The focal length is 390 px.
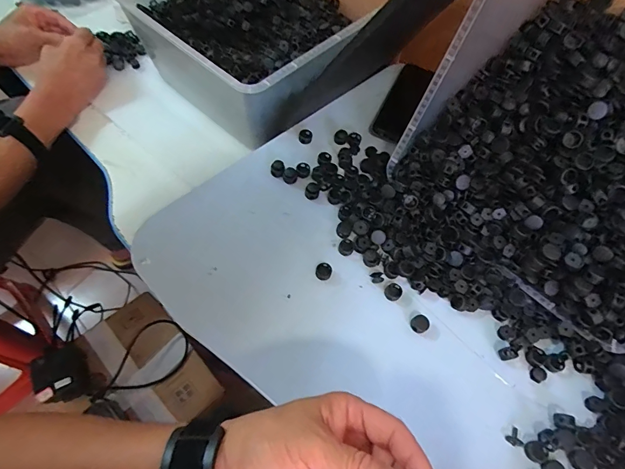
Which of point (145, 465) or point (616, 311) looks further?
point (616, 311)

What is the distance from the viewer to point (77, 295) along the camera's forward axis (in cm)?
110.9

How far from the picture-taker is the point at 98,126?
597 millimetres

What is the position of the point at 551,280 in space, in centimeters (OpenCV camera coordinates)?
(24.0, 4.6, 39.0)

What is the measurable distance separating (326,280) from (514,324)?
0.20 meters

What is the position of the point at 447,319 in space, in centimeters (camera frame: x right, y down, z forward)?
(14.0, 8.8, 40.4)

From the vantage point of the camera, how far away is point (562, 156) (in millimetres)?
373

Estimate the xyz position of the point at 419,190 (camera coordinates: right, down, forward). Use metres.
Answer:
(0.119, -0.049, 0.432)

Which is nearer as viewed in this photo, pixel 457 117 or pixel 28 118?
pixel 457 117

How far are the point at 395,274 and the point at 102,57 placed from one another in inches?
21.07

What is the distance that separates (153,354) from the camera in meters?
0.78

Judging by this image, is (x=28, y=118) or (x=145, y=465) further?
(x=28, y=118)

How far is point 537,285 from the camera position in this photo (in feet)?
1.29

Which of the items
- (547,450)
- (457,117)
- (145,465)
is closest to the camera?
(145,465)

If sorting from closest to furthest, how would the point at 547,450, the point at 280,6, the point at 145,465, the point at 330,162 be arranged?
the point at 145,465, the point at 547,450, the point at 330,162, the point at 280,6

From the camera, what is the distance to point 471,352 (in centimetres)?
38.8

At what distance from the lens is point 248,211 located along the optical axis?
451 mm

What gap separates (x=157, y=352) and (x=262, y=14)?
0.64 meters

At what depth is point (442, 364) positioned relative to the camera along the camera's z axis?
38.1cm

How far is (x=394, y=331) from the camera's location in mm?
394

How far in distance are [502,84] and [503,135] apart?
0.190 feet

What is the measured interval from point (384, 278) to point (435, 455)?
16.7 cm

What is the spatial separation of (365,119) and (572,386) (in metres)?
0.38
